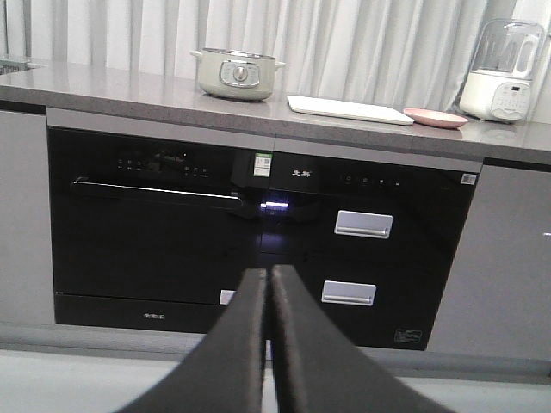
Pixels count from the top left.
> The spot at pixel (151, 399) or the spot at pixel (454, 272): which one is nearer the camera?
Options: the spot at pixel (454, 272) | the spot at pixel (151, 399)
the spot at pixel (151, 399)
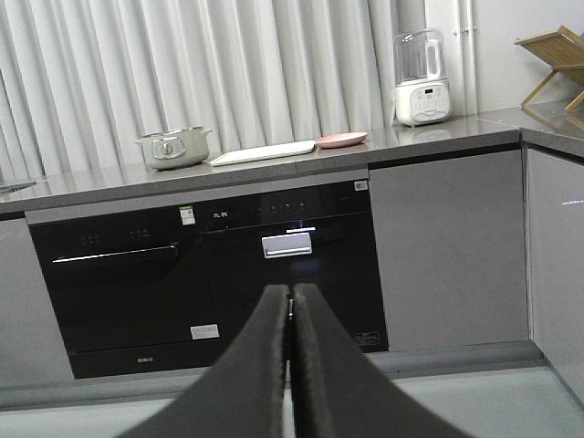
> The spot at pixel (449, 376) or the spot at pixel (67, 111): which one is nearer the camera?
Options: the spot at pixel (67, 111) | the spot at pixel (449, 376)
the spot at pixel (449, 376)
